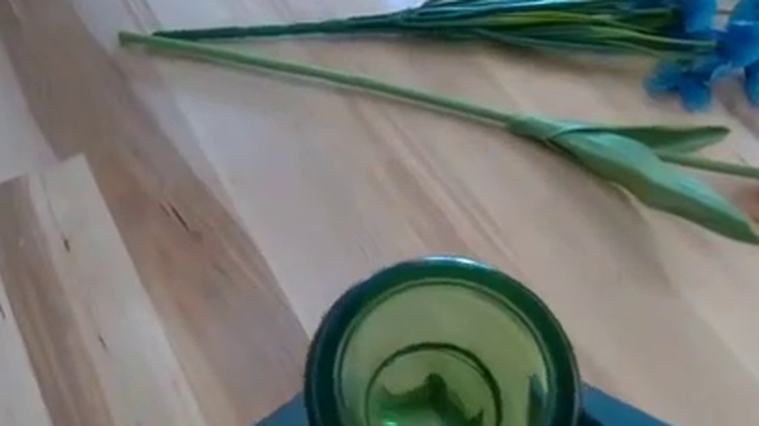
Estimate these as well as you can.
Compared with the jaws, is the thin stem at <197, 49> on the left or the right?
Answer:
Easy: left.
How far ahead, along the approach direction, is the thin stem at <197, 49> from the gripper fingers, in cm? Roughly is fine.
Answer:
Around 20 cm to go.
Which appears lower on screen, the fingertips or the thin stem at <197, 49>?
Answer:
In the photo, the fingertips appear lower than the thin stem at <197, 49>.
